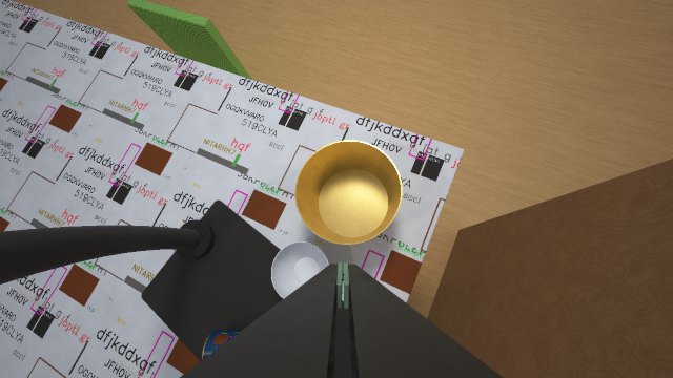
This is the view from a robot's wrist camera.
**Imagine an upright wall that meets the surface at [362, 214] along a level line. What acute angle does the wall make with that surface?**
90°

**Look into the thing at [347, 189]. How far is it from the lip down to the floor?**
0.116 m

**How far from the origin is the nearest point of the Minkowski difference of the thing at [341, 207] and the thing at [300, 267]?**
0.030 m

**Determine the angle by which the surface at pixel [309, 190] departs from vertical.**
9°

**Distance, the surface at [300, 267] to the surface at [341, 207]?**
0.157 m

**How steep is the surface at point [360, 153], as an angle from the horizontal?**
81°

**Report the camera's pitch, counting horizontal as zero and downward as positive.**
74°

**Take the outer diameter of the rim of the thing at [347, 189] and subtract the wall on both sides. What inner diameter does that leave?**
0.191 m

